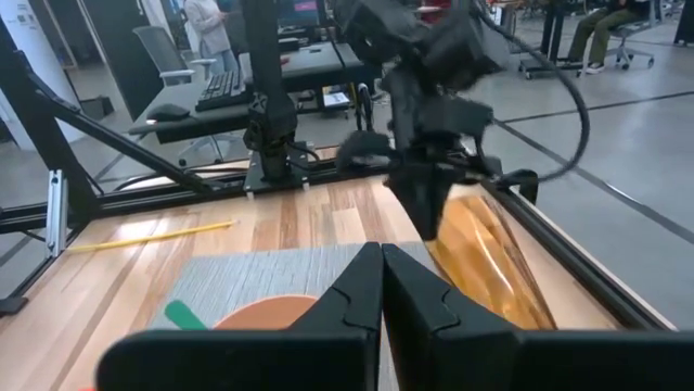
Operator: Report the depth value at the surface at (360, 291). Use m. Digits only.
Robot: 0.072
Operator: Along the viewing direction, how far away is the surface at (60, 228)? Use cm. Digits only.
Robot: 50.4
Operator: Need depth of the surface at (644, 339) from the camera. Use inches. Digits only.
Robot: 1.4
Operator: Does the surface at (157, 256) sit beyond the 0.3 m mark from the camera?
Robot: Yes.
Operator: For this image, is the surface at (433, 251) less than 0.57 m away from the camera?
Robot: Yes.
